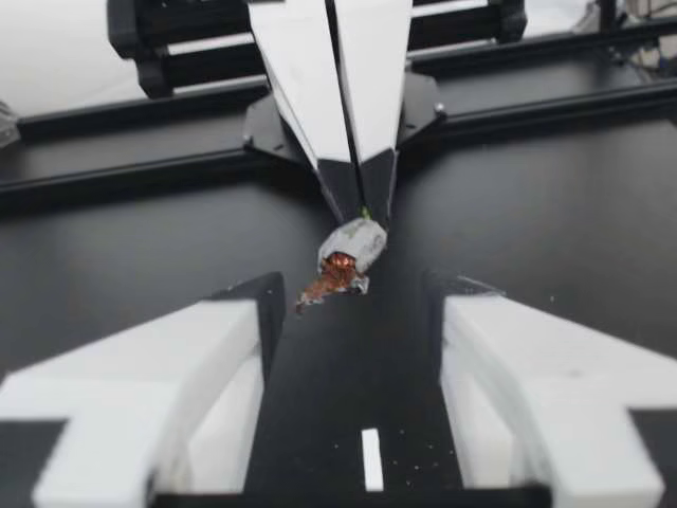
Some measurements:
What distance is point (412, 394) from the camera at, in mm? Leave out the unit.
399
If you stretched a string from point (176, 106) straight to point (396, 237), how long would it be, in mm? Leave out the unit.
385
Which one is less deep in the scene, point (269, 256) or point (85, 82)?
point (269, 256)
